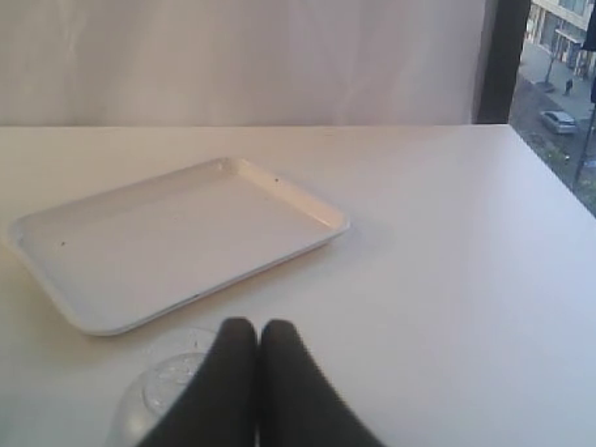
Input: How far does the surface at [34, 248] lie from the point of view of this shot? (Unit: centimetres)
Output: About 49.4 centimetres
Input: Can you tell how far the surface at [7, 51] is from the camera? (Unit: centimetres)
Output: About 67.1 centimetres
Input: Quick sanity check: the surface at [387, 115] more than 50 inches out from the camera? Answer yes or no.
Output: No
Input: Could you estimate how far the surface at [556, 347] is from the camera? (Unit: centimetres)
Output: About 41.6 centimetres
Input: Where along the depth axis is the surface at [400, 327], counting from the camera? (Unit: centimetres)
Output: About 42.8 centimetres
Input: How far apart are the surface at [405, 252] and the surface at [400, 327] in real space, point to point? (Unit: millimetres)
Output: About 94 millimetres
